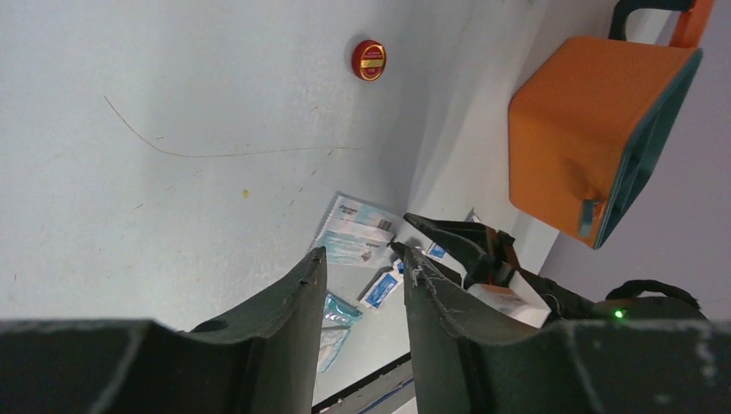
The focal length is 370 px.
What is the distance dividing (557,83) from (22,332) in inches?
18.40

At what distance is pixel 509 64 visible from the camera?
1.252 ft

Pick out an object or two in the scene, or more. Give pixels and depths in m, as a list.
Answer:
- bench [172, 103]: 0.184 m

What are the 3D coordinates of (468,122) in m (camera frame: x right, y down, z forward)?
(0.103, -0.087, 0.379)

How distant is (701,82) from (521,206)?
0.498 metres

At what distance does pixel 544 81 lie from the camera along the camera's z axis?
415 mm

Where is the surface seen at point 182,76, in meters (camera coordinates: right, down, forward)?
(-0.092, -0.065, 0.182)

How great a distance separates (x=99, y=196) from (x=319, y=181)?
0.136 meters

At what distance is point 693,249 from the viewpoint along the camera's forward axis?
0.730m

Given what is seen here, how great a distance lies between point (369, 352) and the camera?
46.0cm

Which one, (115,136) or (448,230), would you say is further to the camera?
(448,230)

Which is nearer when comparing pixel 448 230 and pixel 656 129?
pixel 448 230

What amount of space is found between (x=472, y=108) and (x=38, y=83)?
1.086 ft

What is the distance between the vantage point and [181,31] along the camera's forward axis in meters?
0.172

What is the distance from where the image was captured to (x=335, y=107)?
0.836 ft

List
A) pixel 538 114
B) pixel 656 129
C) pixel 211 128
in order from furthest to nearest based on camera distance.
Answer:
pixel 656 129 > pixel 538 114 > pixel 211 128

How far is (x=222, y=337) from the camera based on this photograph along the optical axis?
6.2 centimetres

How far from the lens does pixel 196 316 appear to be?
0.254 metres
